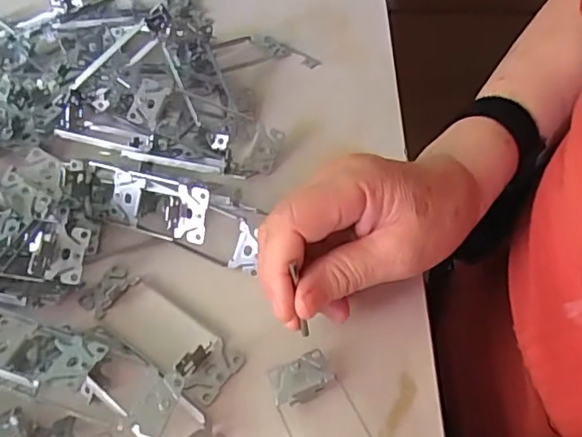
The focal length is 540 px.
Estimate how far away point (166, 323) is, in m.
0.305
